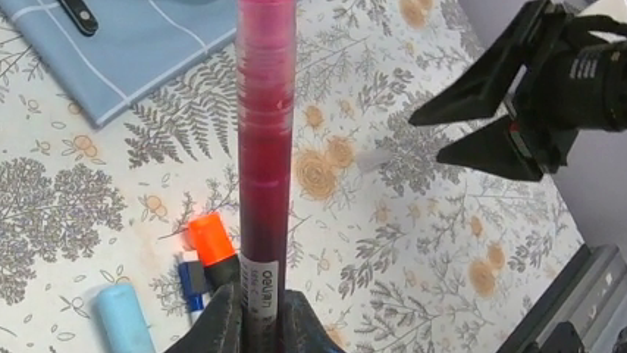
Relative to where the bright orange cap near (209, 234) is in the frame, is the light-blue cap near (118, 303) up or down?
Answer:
Down
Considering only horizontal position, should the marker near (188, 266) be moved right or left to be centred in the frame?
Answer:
Right
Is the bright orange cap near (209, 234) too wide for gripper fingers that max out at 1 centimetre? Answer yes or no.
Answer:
Yes
